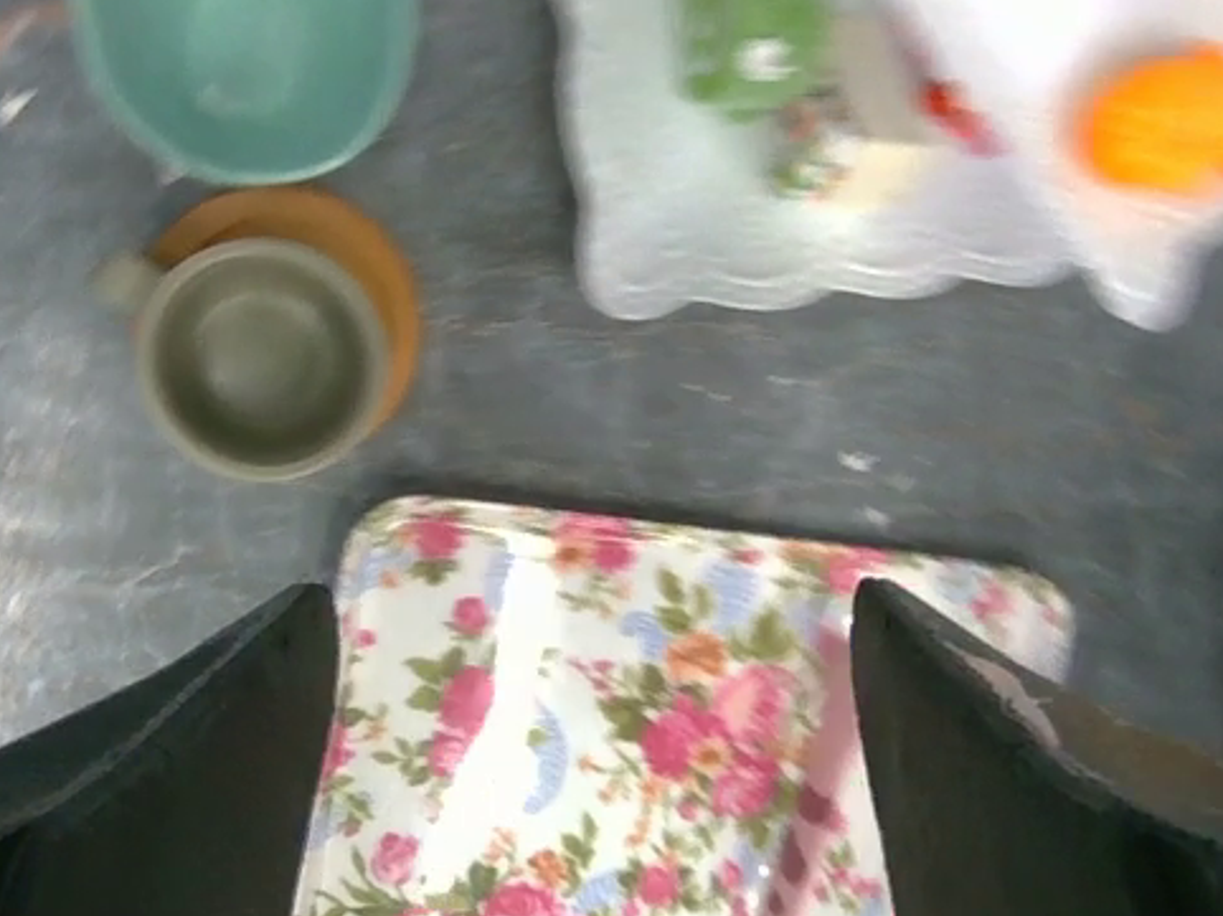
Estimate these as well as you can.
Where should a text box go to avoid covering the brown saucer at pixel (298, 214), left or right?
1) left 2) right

2)

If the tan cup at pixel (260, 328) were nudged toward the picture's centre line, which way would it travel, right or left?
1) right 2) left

1)

